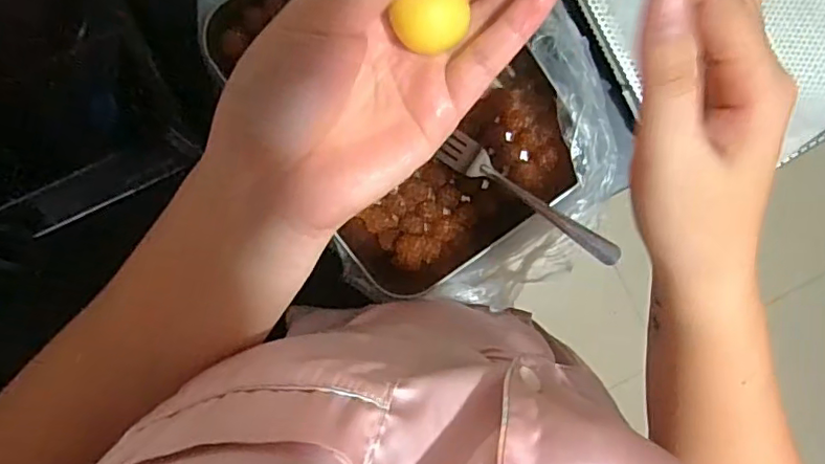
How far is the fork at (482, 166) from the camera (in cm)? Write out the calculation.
Edge pixels: (444, 142), (619, 259)
Real size ≈ 15.9 cm
Size in the image = sqrt((619 - 444)^2 + (259 - 142)^2) = 211 px
Focal length ≈ 600 px
Distance from the camera = focal length * real size / size in the image = 600 * 15.9 / 211 = 45.2 cm
